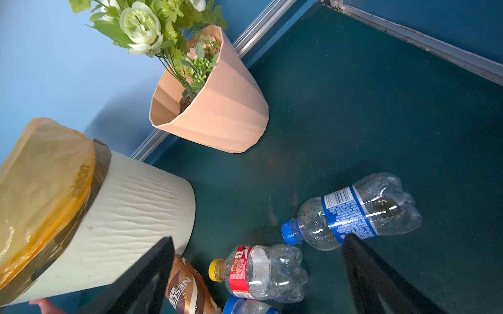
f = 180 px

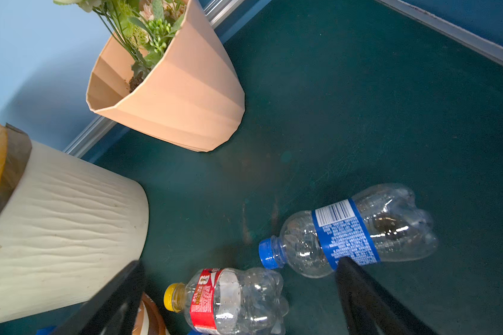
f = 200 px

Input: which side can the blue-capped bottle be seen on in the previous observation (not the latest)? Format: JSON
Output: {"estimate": "right"}
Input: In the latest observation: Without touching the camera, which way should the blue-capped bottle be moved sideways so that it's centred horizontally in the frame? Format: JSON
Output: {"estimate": "left"}
